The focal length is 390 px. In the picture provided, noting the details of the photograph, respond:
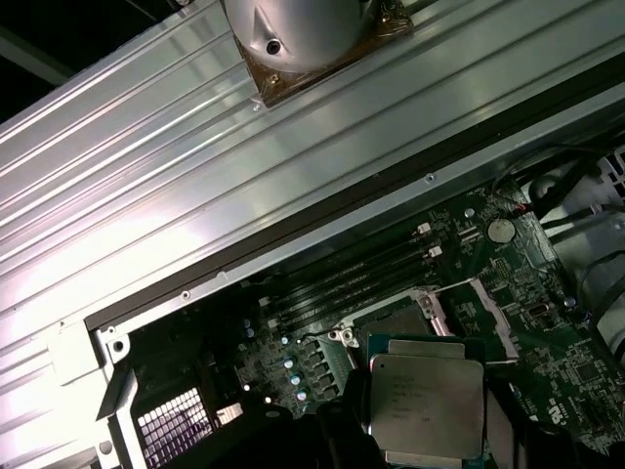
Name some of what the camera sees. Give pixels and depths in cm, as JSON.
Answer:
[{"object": "cpu", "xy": [425, 396], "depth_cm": 14.7}]

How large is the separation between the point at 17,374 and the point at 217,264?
15.98 inches

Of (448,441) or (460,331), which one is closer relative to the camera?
(448,441)

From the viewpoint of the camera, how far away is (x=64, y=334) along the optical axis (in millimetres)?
221

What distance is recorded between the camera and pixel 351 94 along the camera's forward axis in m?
0.37

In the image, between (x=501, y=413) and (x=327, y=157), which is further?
(x=327, y=157)

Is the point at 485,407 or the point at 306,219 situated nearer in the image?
the point at 485,407

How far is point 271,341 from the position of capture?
34.6cm

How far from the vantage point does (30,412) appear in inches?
17.15

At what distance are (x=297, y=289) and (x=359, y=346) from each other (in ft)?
0.24

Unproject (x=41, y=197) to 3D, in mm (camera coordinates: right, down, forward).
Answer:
(-319, -52, 455)

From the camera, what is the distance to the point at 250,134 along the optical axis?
0.39 metres

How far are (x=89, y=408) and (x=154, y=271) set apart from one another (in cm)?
20.6

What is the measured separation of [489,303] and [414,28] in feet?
0.86

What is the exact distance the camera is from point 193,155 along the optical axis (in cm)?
40.8

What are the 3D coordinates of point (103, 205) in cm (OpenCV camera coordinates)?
(-23.3, -4.1, 43.2)

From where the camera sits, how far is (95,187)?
436mm

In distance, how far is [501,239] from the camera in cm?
30.4
